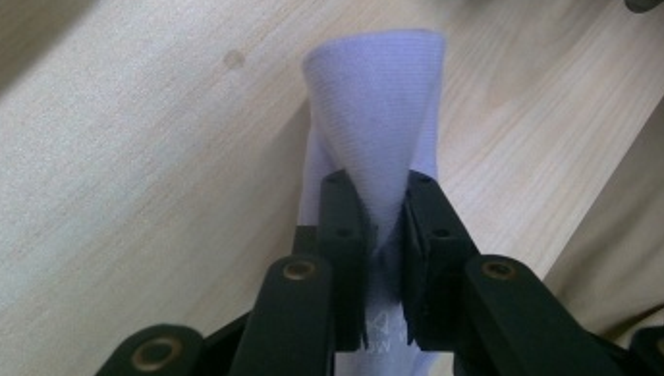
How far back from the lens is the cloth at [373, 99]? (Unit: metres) Roughly 0.082 metres.
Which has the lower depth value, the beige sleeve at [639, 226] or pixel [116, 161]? Pixel [116, 161].
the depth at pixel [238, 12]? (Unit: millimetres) Roughly 131 millimetres.
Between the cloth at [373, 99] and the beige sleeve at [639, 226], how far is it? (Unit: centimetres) Roughly 28.8 centimetres.
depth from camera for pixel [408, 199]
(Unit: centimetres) Roughly 8.9 centimetres.
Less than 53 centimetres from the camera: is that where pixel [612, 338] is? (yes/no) Yes.
